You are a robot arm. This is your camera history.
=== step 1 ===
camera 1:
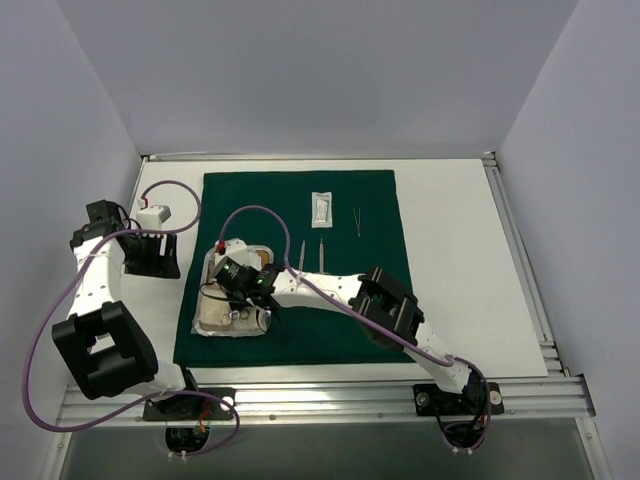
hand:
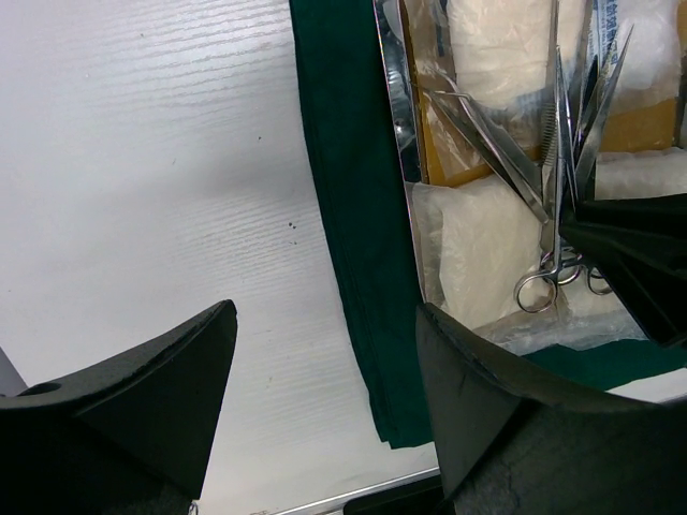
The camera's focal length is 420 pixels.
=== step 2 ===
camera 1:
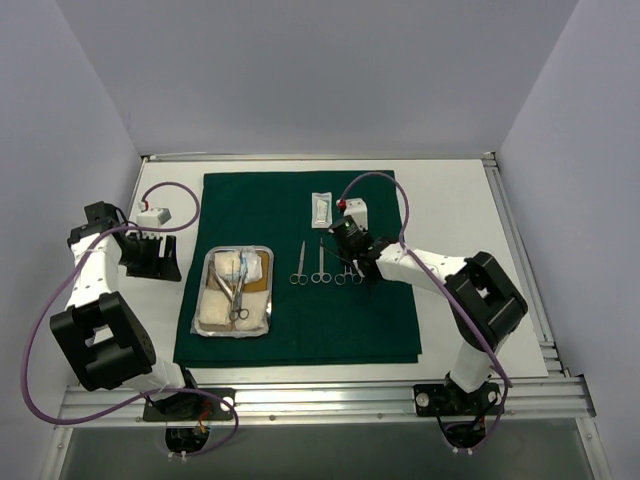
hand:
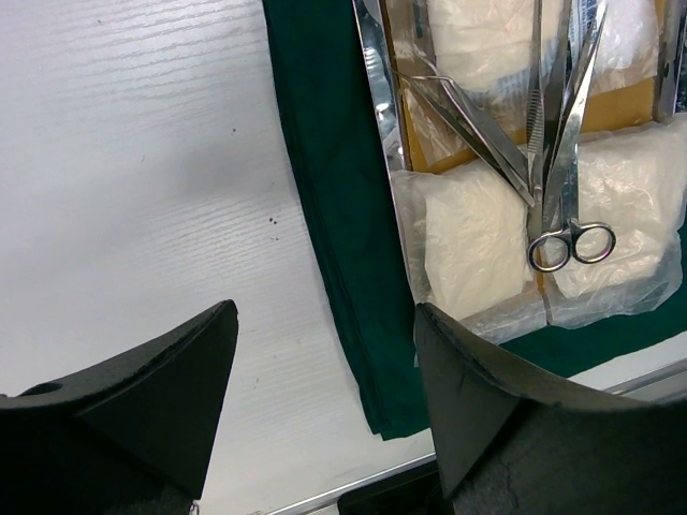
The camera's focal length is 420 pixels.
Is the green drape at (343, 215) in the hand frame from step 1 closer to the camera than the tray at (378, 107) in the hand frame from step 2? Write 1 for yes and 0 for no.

0

